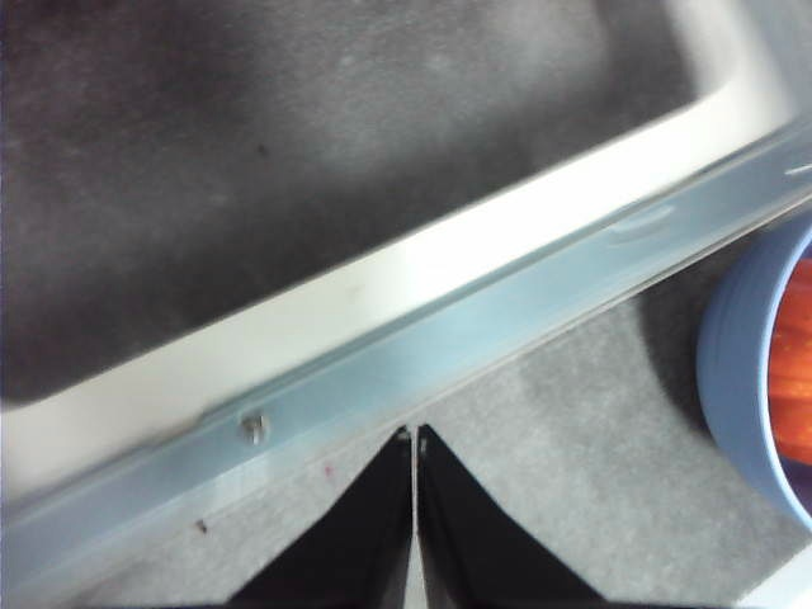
**distance from fingertips to the bowl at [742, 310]?**
about 14.7 centimetres

